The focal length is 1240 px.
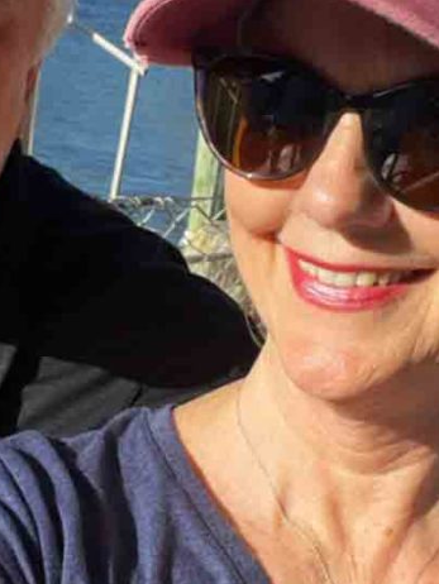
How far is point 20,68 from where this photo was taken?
1798 mm

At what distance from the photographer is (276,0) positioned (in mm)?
1174

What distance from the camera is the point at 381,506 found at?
1.29 meters

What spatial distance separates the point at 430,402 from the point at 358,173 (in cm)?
25

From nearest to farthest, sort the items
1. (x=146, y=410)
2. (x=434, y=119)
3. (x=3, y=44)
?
(x=434, y=119) → (x=146, y=410) → (x=3, y=44)

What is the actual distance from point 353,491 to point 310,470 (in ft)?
0.16

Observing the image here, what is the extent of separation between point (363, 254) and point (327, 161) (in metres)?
0.09

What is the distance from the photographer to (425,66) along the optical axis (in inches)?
44.2

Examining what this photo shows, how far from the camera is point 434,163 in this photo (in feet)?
3.65

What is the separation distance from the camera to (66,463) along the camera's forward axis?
1206 millimetres

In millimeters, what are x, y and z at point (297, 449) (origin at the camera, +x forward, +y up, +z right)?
(1286, -161, 80)

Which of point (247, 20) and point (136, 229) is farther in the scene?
point (136, 229)

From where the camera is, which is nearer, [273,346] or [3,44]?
[273,346]

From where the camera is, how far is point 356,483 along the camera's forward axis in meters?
1.29

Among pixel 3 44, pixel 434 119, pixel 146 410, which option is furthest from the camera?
pixel 3 44

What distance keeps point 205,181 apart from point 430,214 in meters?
6.48

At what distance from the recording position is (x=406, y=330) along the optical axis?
1.17 m

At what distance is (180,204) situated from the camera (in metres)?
6.54

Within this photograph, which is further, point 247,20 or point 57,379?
point 57,379

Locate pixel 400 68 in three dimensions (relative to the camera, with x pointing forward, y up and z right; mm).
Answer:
(1128, 202, 163)

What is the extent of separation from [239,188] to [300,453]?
0.28 metres

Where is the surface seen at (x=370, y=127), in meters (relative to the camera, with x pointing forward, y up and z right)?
(1.13, 0.15, 0.14)

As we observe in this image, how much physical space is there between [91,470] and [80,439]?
69 mm
